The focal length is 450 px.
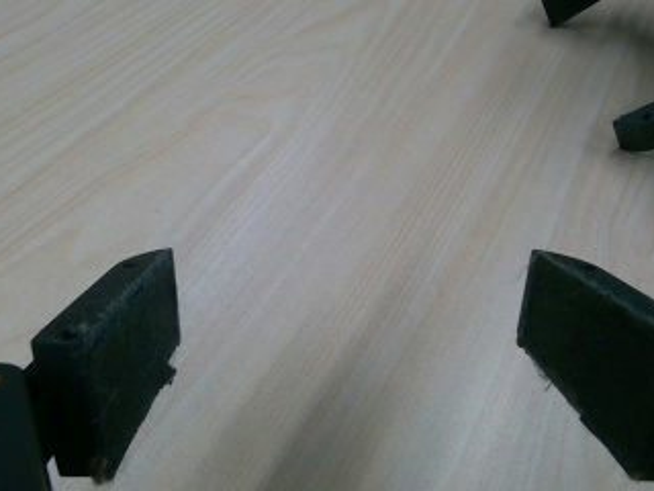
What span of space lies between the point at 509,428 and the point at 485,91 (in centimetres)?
16.1

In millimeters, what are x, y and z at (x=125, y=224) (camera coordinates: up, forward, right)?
(8, 163, -75)

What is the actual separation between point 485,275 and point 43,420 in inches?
5.85

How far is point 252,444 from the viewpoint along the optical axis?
5.16 inches

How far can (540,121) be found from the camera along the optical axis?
0.719 feet

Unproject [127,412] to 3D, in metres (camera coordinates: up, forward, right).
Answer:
(-0.028, 0.073, -0.034)

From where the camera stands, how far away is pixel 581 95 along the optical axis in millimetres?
233

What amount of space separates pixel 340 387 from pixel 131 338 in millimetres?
83

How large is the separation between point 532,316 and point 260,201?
0.367ft

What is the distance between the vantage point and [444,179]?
0.633 ft

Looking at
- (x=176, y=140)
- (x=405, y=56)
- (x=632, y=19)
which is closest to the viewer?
(x=176, y=140)

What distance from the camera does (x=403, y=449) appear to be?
0.446 feet

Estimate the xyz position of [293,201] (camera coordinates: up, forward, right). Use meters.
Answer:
(0.017, 0.177, -0.014)

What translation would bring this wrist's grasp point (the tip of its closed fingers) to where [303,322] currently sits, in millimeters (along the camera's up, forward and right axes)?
(-19, 39, -14)

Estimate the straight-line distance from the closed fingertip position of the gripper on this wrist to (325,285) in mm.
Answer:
47

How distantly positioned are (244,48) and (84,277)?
137 millimetres

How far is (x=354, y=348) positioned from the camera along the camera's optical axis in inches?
5.89

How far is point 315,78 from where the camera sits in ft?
0.71

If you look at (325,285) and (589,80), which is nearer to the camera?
(325,285)

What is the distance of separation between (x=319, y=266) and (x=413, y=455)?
2.72 inches

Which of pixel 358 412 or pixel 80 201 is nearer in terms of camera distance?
pixel 358 412

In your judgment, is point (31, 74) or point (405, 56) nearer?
point (31, 74)

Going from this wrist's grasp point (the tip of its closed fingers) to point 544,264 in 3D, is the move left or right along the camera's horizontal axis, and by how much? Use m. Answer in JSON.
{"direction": "right", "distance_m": 0.038}

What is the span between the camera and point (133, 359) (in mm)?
75

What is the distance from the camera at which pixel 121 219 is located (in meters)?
0.16

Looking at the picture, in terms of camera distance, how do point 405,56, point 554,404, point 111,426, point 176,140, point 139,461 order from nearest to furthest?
point 111,426, point 139,461, point 554,404, point 176,140, point 405,56

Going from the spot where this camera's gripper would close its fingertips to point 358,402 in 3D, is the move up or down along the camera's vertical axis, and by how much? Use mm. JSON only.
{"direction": "down", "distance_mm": 42}
